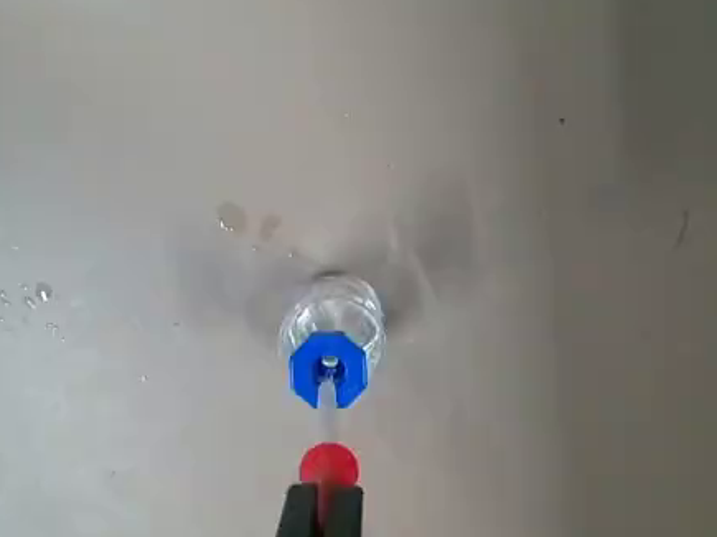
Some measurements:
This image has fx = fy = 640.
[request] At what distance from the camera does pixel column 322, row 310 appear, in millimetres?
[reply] 324
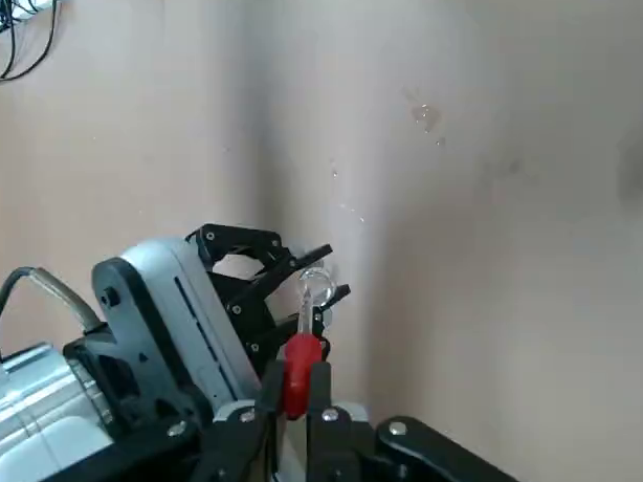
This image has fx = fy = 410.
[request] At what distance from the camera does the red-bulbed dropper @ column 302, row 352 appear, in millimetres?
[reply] 156
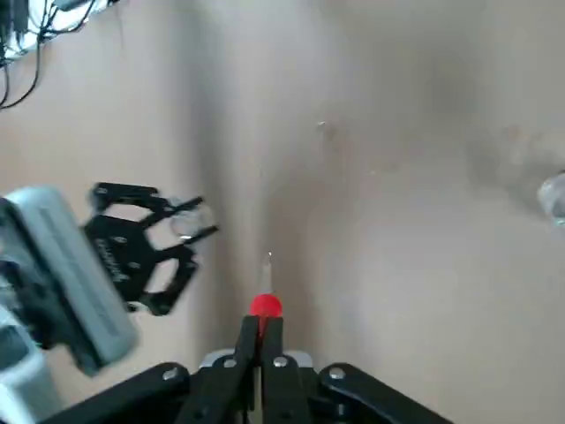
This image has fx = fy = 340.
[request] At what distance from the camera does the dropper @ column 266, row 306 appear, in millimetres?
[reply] 162
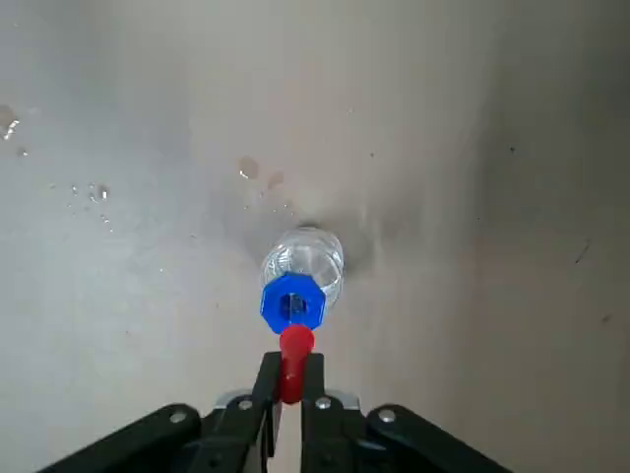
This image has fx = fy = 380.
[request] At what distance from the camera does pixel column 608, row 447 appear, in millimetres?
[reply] 321
